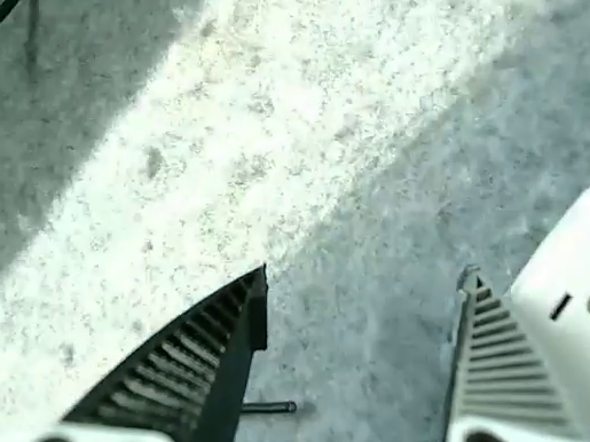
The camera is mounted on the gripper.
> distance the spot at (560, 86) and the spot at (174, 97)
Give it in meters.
0.125m
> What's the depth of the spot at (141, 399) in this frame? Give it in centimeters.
8.7cm
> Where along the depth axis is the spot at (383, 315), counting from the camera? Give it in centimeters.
15.3cm
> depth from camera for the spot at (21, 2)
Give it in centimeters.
22.2cm
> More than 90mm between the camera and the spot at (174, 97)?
yes
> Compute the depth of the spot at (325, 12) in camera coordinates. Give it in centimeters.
16.2cm
